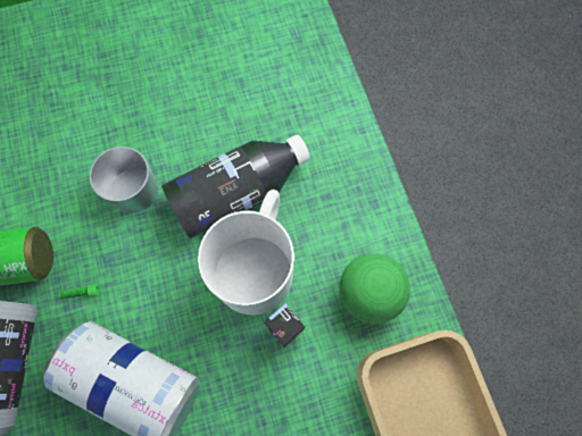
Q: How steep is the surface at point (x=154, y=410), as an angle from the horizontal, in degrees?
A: 2
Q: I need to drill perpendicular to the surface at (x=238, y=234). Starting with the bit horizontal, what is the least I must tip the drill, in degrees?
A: 0
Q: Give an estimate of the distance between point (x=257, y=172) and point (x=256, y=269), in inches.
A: 4.0
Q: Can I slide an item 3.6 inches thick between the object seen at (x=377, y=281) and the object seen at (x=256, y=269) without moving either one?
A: No.
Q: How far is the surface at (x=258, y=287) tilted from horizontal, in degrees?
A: 0
